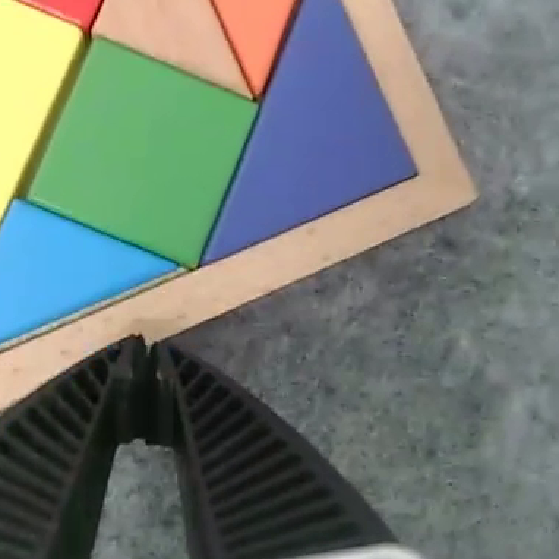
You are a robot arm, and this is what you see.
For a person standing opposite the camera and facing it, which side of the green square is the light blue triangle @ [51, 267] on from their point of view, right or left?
Right.
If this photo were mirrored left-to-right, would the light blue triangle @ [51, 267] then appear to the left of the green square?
No.
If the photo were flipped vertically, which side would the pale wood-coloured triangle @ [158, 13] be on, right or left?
Left.
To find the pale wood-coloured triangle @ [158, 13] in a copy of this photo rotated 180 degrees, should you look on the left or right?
Right.
